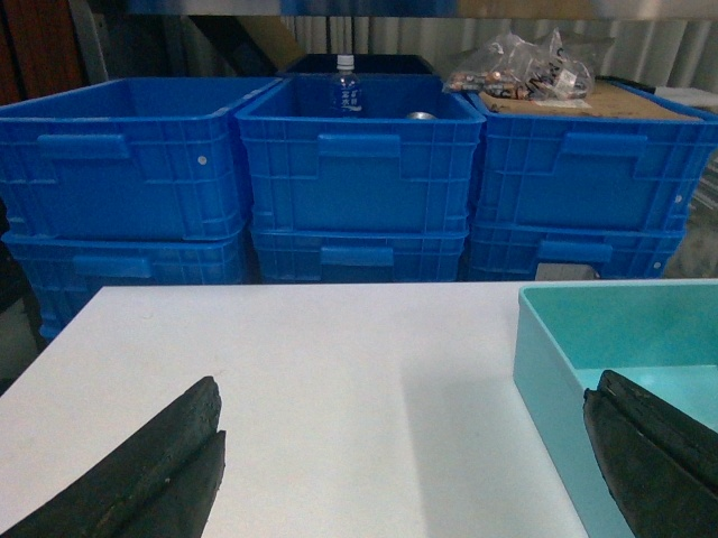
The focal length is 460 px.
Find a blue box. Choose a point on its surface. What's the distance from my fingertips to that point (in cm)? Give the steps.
Where the fingertips would meet: at (409, 382), depth ≈ 10.0 cm
Blue box: at (383, 173), depth ≈ 59.2 cm
Ahead = object depth − fingertip depth = 59.2 − 10.0 = 49.2 cm
Right of the fingertips ≈ 0.8 cm
Down from the fingertips ≈ -16.2 cm
Total distance = √(ahead² + right² + down²) = √(49.2² + 0.8² + (-16.2)²) = 51.8 cm
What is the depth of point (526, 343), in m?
0.40
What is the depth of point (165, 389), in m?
0.45
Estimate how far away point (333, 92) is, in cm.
85.8
